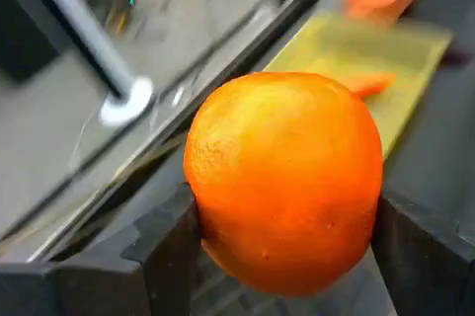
How wide is the orange fruit at (283,164), so I know how far to open the claw? Round it. Don't use digits.
Answer: two inches
